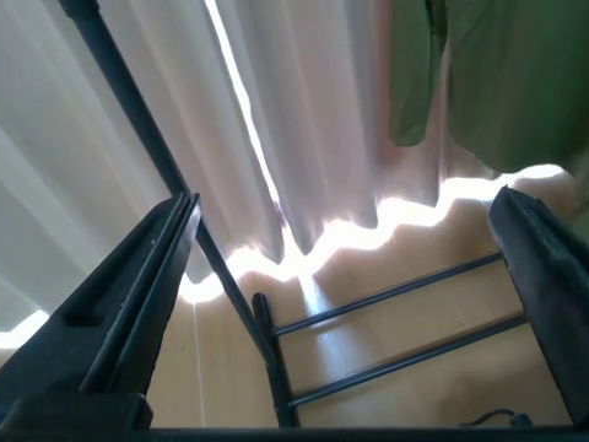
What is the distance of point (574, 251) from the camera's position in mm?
121

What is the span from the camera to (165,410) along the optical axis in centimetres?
86.1

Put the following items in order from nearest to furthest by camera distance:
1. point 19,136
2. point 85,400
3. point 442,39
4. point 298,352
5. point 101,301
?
1. point 85,400
2. point 101,301
3. point 442,39
4. point 19,136
5. point 298,352

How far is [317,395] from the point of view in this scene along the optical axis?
79.4 centimetres

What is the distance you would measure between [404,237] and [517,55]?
58.4 centimetres

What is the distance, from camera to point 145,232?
0.142 m

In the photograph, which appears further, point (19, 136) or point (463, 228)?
point (463, 228)

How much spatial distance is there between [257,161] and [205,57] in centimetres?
22.5

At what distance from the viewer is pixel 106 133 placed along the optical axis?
697 millimetres

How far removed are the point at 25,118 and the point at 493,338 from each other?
3.101 feet

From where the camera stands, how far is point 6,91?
0.637m

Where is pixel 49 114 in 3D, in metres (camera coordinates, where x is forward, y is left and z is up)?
(0.676, 0.399, 0.174)

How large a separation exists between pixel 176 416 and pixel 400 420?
459 millimetres

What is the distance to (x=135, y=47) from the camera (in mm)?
642

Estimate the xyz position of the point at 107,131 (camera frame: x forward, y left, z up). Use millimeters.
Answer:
(695, 315, 151)

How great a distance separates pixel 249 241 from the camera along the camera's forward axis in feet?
3.275

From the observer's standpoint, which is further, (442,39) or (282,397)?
(282,397)

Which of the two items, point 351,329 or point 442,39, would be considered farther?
point 351,329

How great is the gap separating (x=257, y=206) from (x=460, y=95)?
480 mm

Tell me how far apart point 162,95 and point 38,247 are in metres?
0.447

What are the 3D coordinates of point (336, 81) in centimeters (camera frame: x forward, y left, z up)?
(74.0, -7.9, 25.7)

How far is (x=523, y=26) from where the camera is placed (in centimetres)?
45.0

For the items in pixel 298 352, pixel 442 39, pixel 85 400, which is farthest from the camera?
pixel 298 352
